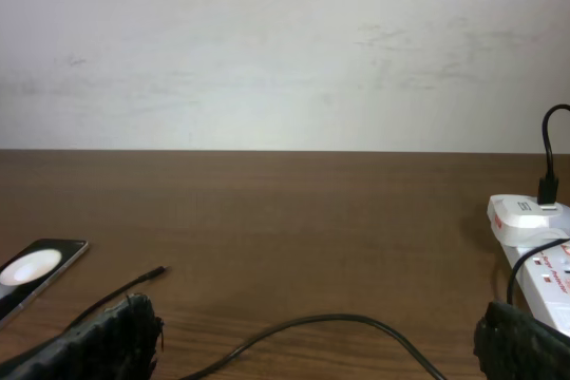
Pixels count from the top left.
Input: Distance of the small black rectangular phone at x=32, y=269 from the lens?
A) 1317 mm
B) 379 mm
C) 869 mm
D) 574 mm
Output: B
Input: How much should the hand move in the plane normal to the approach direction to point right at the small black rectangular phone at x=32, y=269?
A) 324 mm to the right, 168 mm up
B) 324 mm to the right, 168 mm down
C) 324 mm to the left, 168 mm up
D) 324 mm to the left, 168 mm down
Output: D
